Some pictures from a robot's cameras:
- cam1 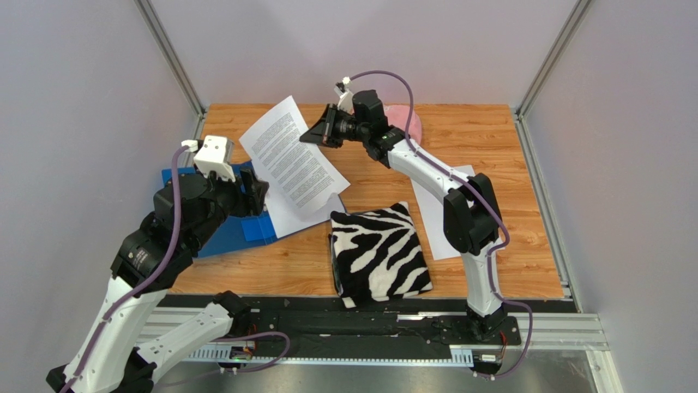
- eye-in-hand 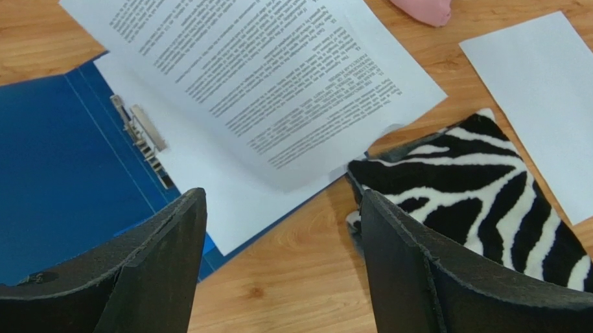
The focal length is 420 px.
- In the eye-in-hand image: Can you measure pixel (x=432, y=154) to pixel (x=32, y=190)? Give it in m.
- 0.474 m
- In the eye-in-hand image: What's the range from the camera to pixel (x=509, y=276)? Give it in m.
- About 0.078 m from the camera.
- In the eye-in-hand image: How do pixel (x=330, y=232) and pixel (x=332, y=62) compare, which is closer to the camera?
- pixel (x=332, y=62)
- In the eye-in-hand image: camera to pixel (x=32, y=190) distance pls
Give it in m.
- Its depth is about 0.470 m.
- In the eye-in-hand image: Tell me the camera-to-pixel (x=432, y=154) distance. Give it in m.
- Roughly 0.522 m from the viewpoint.
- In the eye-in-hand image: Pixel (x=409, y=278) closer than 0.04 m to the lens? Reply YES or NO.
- NO
